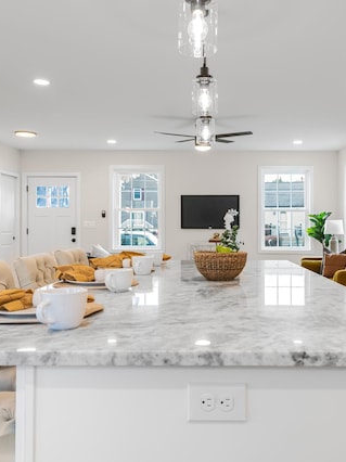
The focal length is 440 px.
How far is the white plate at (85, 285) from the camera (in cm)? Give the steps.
Edge pixels: (59, 282), (105, 284)
Physical span ~ 18.5 cm
Span in the image = sqrt((105 - 59)**2 + (284 - 282)**2) = 46 px
Distance = focal length * physical span / span in the image = 440 * 18.5 / 46 = 177.0 cm
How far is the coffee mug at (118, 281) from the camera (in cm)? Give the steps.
Edge pixels: (104, 279), (133, 279)
Physical span ~ 10.9 cm
Span in the image = 133 - 104 = 29 px
Distance = focal length * physical span / span in the image = 440 * 10.9 / 29 = 165.4 cm
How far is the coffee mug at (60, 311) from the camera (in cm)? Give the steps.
Edge pixels: (33, 302), (87, 302)
Physical span ~ 12.1 cm
Span in the image = 87 - 33 = 54 px
Distance = focal length * physical span / span in the image = 440 * 12.1 / 54 = 98.6 cm
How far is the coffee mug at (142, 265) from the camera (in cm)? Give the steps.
Edge pixels: (131, 265), (153, 265)
Physical span ~ 11.0 cm
Span in the image = 153 - 131 = 22 px
Distance = focal length * physical span / span in the image = 440 * 11.0 / 22 = 220.0 cm
